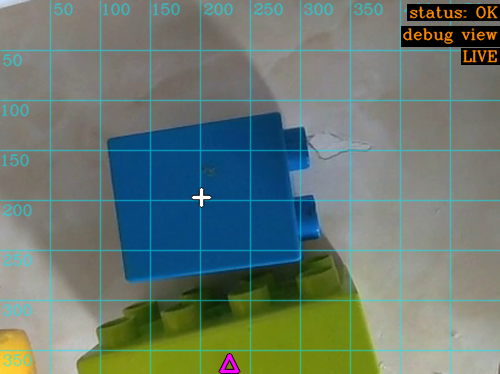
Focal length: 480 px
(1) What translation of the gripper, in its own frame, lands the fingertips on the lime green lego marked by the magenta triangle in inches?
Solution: 0.3 left / 0.3 down / 0.2 forward
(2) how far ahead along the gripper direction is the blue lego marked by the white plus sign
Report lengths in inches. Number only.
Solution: 0.8
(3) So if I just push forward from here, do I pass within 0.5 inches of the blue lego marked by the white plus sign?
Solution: nope
